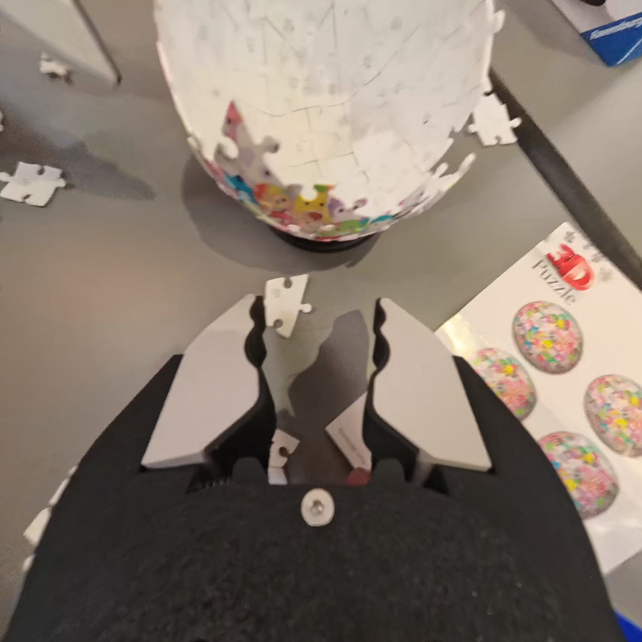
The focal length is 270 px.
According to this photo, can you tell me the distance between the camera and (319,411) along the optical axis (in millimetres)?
153

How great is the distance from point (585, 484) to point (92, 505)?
0.22 m

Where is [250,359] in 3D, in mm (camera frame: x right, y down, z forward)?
(-24, 13, 93)

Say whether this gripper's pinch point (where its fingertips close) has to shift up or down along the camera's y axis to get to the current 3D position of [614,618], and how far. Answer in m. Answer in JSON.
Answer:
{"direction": "down", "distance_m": 0.056}

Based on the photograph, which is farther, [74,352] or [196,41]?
[74,352]

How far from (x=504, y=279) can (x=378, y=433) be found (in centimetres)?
15.7

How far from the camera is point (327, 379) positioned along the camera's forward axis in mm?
157

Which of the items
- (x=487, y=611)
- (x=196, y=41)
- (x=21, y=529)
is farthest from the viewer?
(x=21, y=529)

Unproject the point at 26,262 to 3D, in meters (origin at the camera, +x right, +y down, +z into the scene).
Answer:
(-0.179, -0.036, 0.163)

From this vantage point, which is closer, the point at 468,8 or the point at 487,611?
the point at 487,611

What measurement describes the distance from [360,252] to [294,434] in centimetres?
11.7

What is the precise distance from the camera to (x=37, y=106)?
0.612 feet

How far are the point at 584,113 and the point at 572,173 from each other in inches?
2.22

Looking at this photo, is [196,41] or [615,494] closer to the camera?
[196,41]

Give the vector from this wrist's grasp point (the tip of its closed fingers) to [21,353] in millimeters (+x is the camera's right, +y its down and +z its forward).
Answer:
(-169, 29, 9)

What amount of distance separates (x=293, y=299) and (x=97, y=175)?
15.6 centimetres

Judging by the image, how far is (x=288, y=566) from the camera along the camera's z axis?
4.2 cm

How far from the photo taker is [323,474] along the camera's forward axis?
0.15 m

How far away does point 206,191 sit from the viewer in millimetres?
179

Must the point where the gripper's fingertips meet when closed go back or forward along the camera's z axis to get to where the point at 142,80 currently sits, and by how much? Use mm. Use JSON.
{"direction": "forward", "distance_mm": 52}

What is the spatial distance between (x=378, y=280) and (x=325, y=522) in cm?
14.1

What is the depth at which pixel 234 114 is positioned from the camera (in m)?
0.08

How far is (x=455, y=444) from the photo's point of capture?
2.52 inches

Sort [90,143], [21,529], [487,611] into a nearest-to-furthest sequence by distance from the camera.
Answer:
[487,611]
[21,529]
[90,143]

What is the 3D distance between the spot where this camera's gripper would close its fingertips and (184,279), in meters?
0.09

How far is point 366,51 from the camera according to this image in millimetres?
76

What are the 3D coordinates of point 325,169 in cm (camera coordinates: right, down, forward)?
(0.1, -5.1, 9.1)
